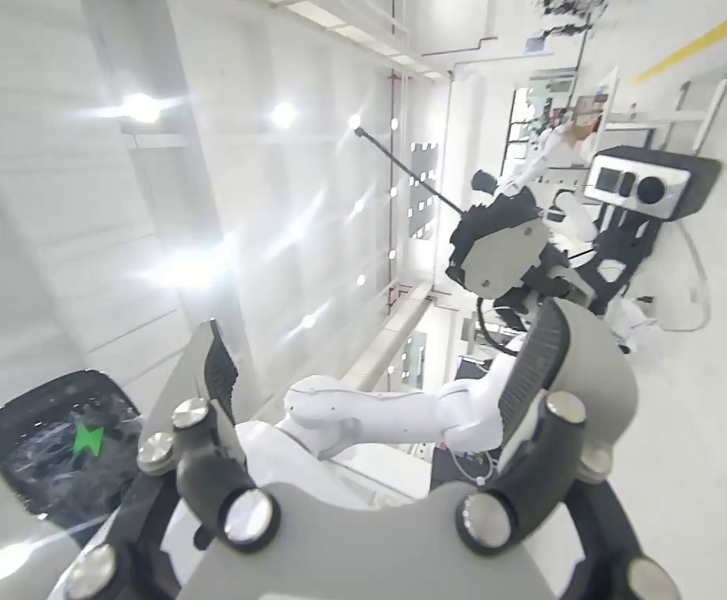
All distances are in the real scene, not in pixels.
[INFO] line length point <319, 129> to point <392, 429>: 19 feet
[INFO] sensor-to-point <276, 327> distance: 17 feet
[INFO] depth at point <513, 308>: 1 foot
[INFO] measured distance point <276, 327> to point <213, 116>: 10 feet
